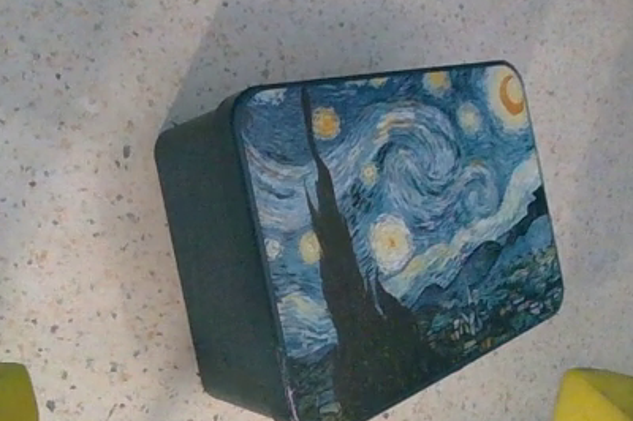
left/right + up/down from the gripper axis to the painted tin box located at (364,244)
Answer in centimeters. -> Right by 2.7 centimeters / down by 6.0 centimeters.
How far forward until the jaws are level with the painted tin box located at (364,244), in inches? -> Approximately 5.2 inches.
